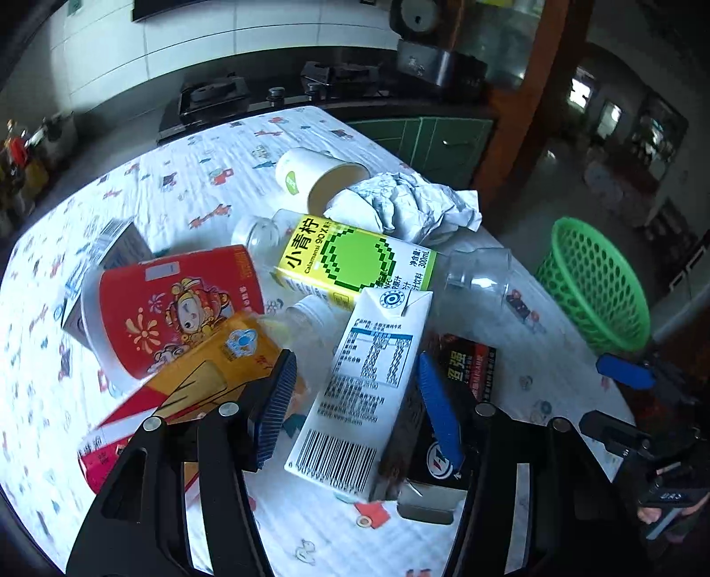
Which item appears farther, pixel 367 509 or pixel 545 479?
pixel 367 509

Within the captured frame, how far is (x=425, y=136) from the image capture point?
0.746 meters

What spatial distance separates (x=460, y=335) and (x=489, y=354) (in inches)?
1.41

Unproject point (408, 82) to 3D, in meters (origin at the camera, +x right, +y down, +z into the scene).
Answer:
(0.182, -0.723, 0.763)

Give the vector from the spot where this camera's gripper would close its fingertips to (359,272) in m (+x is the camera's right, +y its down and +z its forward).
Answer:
(0.002, -0.044, 0.046)

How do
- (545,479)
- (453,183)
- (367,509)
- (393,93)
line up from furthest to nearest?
(453,183), (393,93), (367,509), (545,479)

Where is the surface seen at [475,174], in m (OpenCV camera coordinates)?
(0.522, -0.498, 1.067)

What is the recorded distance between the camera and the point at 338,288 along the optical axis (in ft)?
0.568

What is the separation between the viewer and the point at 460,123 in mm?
762

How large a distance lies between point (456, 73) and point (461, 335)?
0.879 m

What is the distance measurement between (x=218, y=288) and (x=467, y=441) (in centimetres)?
14.6

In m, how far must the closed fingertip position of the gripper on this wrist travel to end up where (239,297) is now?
0.079

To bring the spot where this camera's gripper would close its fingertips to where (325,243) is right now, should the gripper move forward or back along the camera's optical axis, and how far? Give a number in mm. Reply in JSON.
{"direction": "forward", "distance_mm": 53}

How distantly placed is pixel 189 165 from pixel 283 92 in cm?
39.6

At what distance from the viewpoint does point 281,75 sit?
30.87 inches

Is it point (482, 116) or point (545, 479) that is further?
point (482, 116)

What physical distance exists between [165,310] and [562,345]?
323 millimetres

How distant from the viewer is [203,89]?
1.719ft

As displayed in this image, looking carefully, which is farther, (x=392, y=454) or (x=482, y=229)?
(x=482, y=229)

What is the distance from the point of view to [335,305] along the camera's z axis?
0.177 m

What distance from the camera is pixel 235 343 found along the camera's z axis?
0.389 feet

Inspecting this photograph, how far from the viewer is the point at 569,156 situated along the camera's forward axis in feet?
10.486

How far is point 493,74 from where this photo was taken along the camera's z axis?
0.772 metres

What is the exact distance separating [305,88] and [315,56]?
40.3cm

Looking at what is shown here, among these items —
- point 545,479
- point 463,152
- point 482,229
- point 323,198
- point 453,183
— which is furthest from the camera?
point 453,183

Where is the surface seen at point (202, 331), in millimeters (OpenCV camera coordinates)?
(-89, 26, 138)

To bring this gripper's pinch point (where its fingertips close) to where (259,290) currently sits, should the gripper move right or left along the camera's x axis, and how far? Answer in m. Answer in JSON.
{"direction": "left", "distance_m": 0.060}
